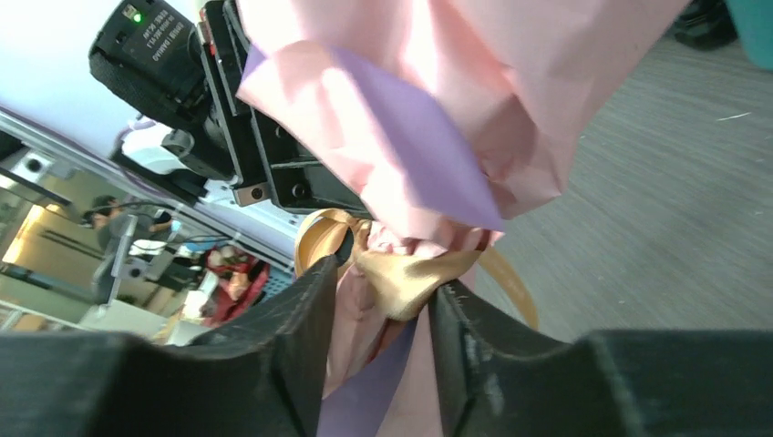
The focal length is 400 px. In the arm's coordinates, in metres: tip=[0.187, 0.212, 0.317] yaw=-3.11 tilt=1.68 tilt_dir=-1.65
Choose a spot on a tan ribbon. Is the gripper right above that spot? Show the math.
Tan ribbon: pixel (404, 277)
Going straight down, the gripper lands: below the picture
Gap right in the picture ≈ 0.016 m
Gap up in the picture ≈ -0.020 m (measured in the arm's xy plane; from this camera angle, the point appears above the landing spot)
Picture right, in the arm's axes = (cos(yaw), sin(yaw)) = (cos(-3.11), sin(-3.11)) = (-1.000, -0.032)
Picture up, in the arm's axes = (-sin(yaw), cos(yaw)) = (0.032, -1.000)
Move = gap right × picture right + gap up × picture up = 0.016 × (-1.000, -0.032) + (-0.020) × (0.032, -1.000) = (-0.017, 0.019) m
Goal = tip + move = (0.187, 0.212) + (-0.017, 0.019) = (0.170, 0.231) m
Length of the move = √((-0.017)² + 0.019²) = 0.025 m
Lined up (within 0.02 m)? 0.025 ≥ 0.02, so no
